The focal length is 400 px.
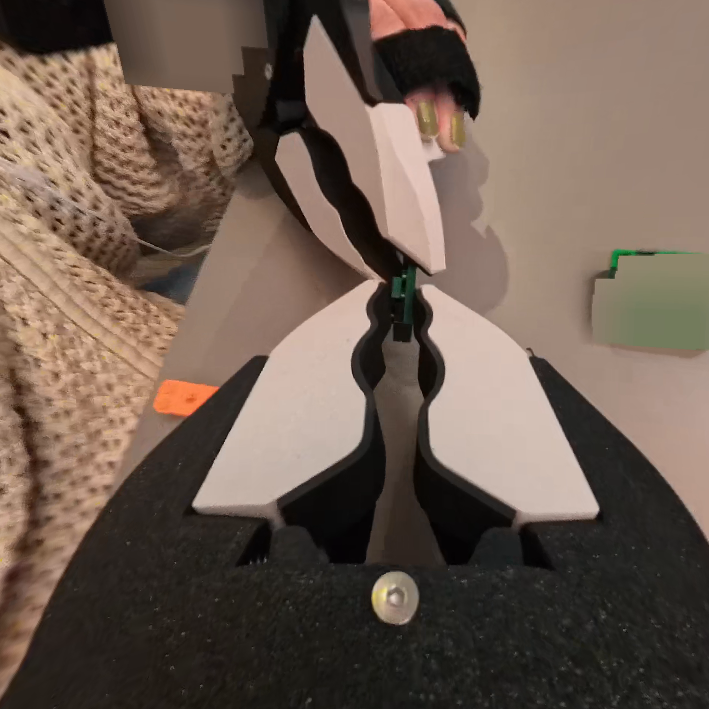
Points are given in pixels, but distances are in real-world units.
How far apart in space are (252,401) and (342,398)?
1.8 cm

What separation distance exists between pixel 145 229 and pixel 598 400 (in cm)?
37.9

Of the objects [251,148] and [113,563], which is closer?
[113,563]

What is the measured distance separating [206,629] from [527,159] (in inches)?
9.11

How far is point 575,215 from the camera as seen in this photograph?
17.9cm

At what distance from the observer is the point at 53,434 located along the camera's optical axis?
0.713 ft

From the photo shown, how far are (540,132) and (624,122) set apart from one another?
4.2 centimetres

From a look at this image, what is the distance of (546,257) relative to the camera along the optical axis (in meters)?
0.178

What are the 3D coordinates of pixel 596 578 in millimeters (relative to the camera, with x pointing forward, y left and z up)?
(54, -33, -30)

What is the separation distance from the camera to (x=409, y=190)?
0.411 ft

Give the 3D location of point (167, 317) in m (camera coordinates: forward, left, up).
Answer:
(0.285, 0.122, 0.028)

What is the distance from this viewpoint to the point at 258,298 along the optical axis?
22.7 centimetres

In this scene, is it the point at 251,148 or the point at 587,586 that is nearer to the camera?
the point at 587,586

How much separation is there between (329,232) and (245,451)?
112 millimetres

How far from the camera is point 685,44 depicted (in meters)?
0.189

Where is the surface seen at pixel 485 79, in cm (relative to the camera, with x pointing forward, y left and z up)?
(23.0, -8.3, 17.5)

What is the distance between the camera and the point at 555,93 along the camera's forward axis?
0.208m

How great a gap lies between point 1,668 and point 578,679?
27.9cm

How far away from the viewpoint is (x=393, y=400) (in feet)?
0.593

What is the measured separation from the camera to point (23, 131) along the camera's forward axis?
0.686 feet
